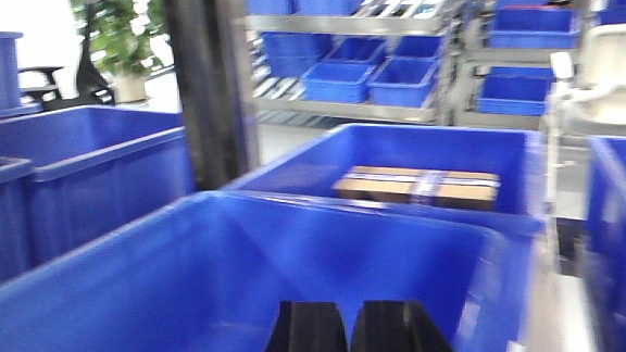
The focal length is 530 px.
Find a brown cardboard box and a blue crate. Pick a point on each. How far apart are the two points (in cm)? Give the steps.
Brown cardboard box: pixel (462, 190), depth ≈ 83.9 cm
Blue crate: pixel (110, 164), depth ≈ 76.6 cm
Offset across the image ≈ 51.9 cm
Depth offset = 83.9 − 76.6 = 7.3 cm
Total distance = √(offset across the image² + depth offset²) = √(51.9² + 7.3²) = 52.4 cm
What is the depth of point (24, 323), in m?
0.382
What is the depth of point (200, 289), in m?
0.582
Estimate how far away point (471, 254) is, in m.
0.505
